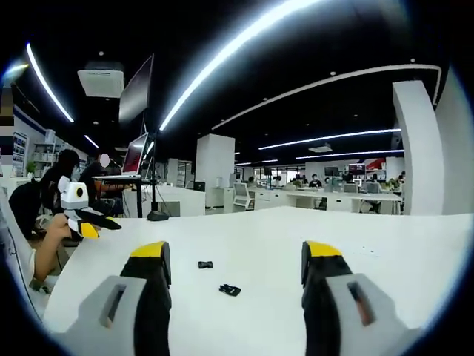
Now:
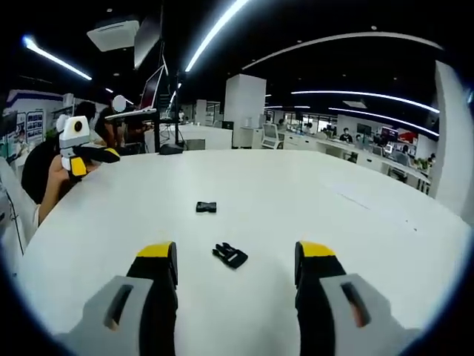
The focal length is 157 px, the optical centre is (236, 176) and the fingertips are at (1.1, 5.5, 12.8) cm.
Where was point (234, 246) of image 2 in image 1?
[231, 285]
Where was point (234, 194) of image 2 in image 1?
[223, 253]
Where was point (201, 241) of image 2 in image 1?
[205, 286]
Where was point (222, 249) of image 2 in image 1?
[224, 287]
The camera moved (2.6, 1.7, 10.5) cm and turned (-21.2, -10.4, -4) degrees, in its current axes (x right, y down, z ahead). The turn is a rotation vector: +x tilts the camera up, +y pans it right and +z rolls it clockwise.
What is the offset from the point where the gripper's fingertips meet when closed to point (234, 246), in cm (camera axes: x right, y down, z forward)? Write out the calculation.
Same point in image 1: (231, 285)
Lens distortion: too large to triangulate
Estimated depth ≈ 14.9 cm
Right of the camera ≈ -0.2 cm
Down from the camera ≈ 7.2 cm
From the fingertips = (right, down, depth) - fingertips = (-0.2, 7.2, 14.9) - (1.1, 5.5, 12.8) = (-1.3, 1.7, 2.1) cm
Is that point where the fingertips would close? no
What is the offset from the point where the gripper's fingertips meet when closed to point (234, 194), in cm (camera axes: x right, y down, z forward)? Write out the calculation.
Same point in image 1: (223, 253)
Lens distortion: too large to triangulate
Estimated depth ≈ 26.4 cm
Right of the camera = (x - centre x) * depth / focal length = (234 - 236) * 26.4 / 157 = -0.3 cm
Down from the camera = (y - centre y) * depth / focal length = (194 - 176) * 26.4 / 157 = 3.0 cm
From the fingertips = (right, down, depth) - fingertips = (-0.3, 3.0, 26.4) - (1.1, 5.5, 12.8) = (-1.4, -2.5, 13.6) cm
Is that point where the fingertips would close? no
